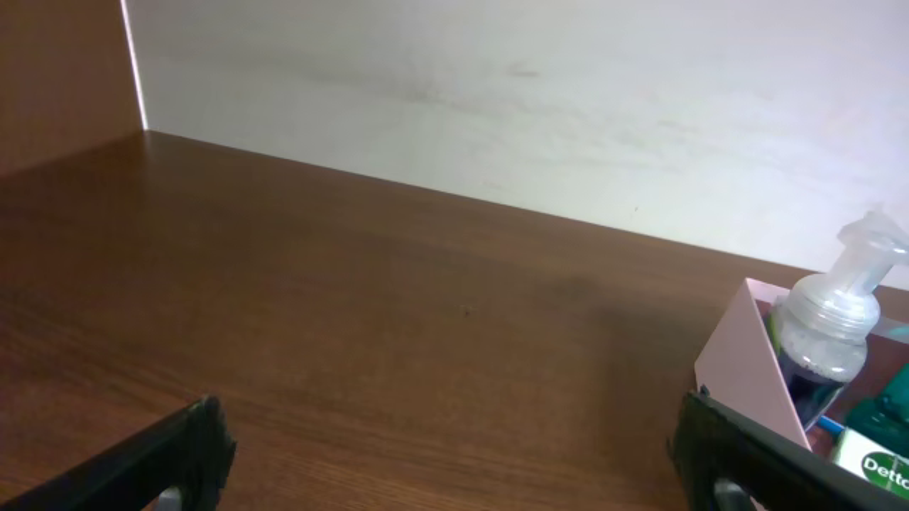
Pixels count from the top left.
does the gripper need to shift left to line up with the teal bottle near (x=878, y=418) No
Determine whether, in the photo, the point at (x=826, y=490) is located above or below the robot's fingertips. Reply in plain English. The point at (x=826, y=490) appears below the robot's fingertips in the photo.
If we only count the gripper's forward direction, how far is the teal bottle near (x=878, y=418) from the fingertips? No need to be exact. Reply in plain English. The forward offset of the teal bottle near (x=878, y=418) from the gripper's fingertips along the tool axis is 7 in.
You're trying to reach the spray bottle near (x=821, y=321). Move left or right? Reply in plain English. The lateral correction needed for the spray bottle near (x=821, y=321) is to the right.
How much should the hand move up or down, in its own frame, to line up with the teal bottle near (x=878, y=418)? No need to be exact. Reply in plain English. For the arm to point straight at the teal bottle near (x=878, y=418), its up/down shift in the gripper's frame is 7 in down.
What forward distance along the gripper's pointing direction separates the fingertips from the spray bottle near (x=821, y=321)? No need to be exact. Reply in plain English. The gripper's remaining advance to be level with the spray bottle near (x=821, y=321) is 6 in.
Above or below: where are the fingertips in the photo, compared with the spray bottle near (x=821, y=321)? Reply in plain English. In the photo, the fingertips are below the spray bottle near (x=821, y=321).
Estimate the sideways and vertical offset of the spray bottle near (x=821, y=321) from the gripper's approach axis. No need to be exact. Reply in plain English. The sideways and vertical offset from the gripper's axis to the spray bottle near (x=821, y=321) is 9 in right and 3 in down.
